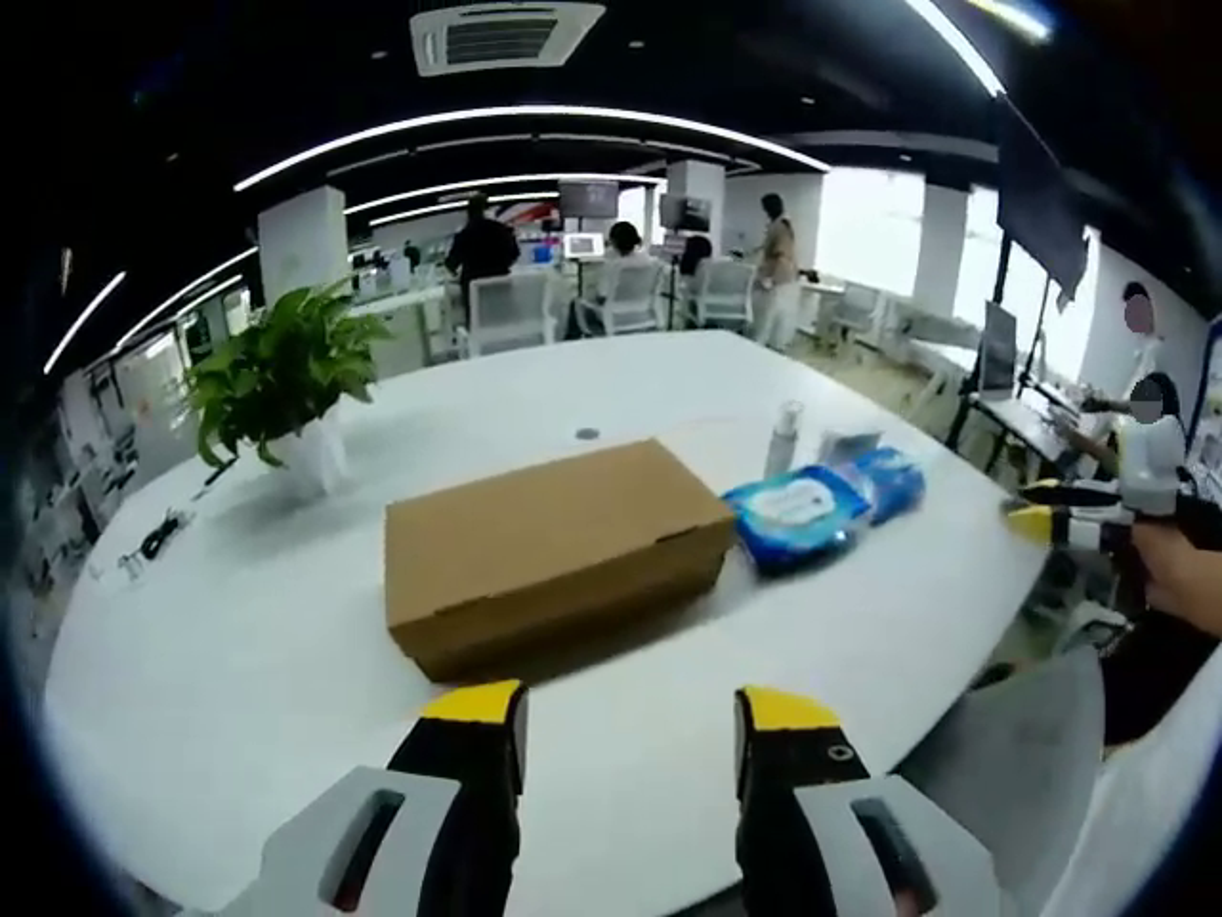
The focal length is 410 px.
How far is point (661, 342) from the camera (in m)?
1.125
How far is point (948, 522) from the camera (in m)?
0.480
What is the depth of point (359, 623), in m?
0.341
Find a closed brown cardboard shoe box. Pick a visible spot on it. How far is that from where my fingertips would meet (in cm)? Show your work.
Where the fingertips would meet: pixel (622, 658), depth ≈ 12.4 cm
Closed brown cardboard shoe box: pixel (554, 551), depth ≈ 31.1 cm
Forward = object depth − fingertip depth = 31.1 − 12.4 = 18.7 cm
Right of the fingertips ≈ -5.7 cm
Down from the fingertips ≈ -1.2 cm
Straight-line distance = √(forward² + right² + down²) = √(18.7² + (-5.7)² + (-1.2)²) = 19.6 cm
